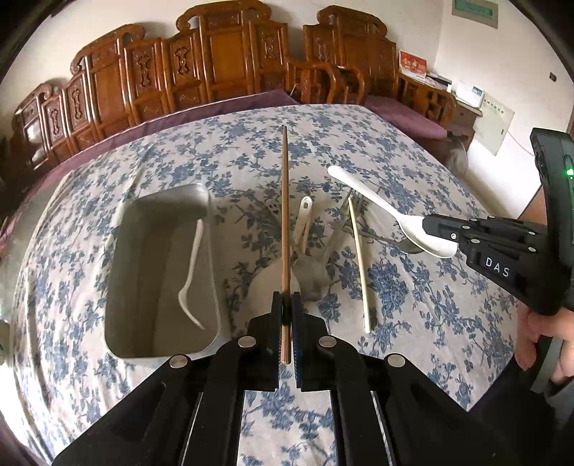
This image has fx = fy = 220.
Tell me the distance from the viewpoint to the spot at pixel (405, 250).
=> 0.272 metres
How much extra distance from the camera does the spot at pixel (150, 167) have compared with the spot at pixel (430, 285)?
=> 0.151 metres
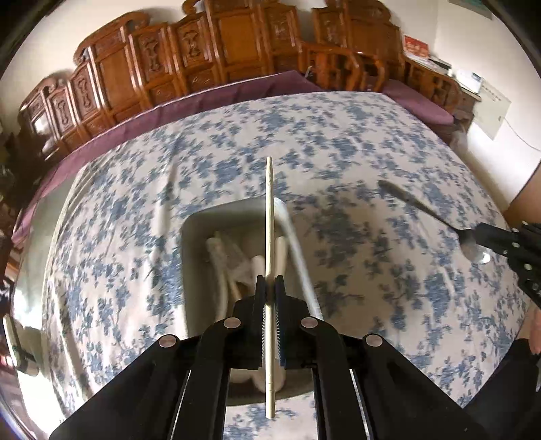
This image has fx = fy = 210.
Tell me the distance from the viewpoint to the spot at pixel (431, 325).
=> 0.189 metres
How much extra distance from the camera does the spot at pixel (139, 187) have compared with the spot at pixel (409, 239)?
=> 0.094 metres
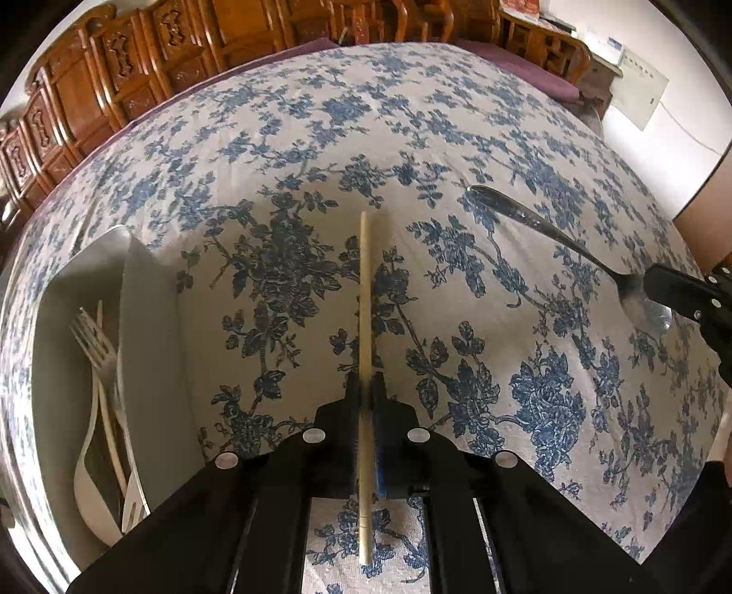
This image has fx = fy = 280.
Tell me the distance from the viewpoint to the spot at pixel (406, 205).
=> 0.177 metres
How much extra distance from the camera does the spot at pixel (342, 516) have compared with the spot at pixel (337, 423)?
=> 0.021 metres
